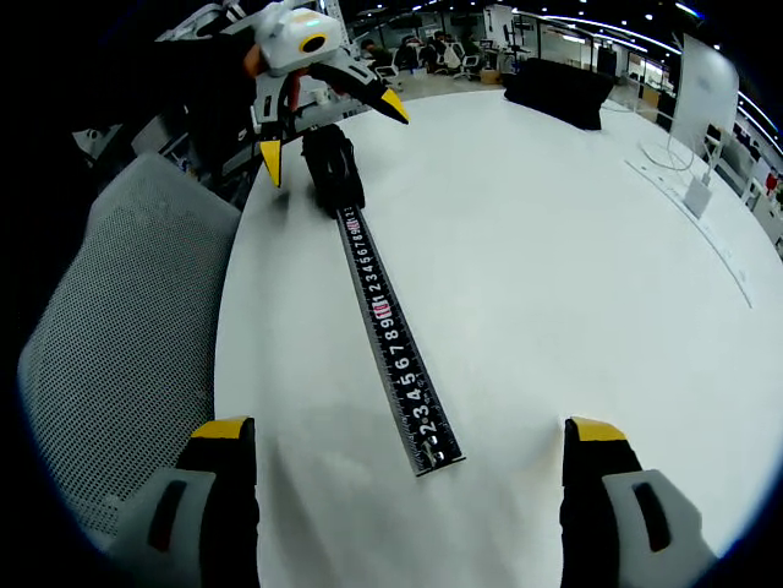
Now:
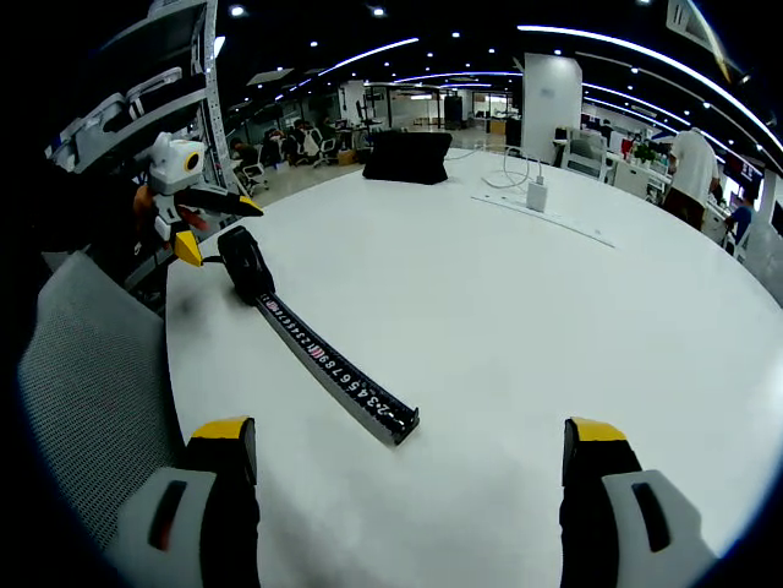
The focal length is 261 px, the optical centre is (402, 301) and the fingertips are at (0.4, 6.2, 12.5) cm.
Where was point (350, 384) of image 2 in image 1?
[405, 374]
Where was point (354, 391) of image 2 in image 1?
[405, 387]
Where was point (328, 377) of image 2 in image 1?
[381, 354]
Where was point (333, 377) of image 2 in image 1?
[387, 357]
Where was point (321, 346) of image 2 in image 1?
[390, 302]
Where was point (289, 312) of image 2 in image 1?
[369, 240]
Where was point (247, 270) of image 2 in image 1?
[330, 177]
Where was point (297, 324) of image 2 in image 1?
[374, 259]
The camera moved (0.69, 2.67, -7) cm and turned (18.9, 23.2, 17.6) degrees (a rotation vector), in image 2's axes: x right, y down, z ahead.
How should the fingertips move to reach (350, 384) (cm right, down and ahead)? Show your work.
Same point in image 1: (405, 374)
Lens distortion: small
Without the rotation = (405, 374) rotated by (-18.9, -23.2, -17.6) degrees = (330, 503)
Parallax in y = 503 - 384 = 119 px
Pixels from centre = 503 - 301 = 202 px
Depth = (focal length * move down - pixels from centre * move ahead) / parallax = (261 * 2.67 - 202 * (-7)) / 119 = (696.87 - (-1414)) / 119 = 2110.87 / 119 = 17.7 cm
Right of the camera ~ -3.7 cm
Down from the camera ~ 5.9 cm
Offset = (right, down, depth) - fingertips = (-3.7, 5.9, 17.7) - (0.4, 6.2, 12.5) = (-4.1, -0.3, 5.2) cm
Between the fingers? no
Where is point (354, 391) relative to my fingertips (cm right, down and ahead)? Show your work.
Same point in image 1: (405, 387)
Lens distortion: small
Without the rotation = (405, 387) rotated by (-18.9, -23.2, -17.6) degrees = (334, 521)
Parallax in y = 521 - 391 = 130 px
Pixels from centre = 521 - 301 = 220 px
Depth = (focal length * move down - pixels from centre * move ahead) / parallax = (261 * 2.67 - 220 * (-7)) / 130 = (696.87 - (-1540)) / 130 = 2236.87 / 130 = 17.2 cm
Right of the camera ~ -3.4 cm
Down from the camera ~ 6.3 cm
Offset = (right, down, depth) - fingertips = (-3.4, 6.3, 17.2) - (0.4, 6.2, 12.5) = (-3.8, 0.1, 4.7) cm
Between the fingers? no
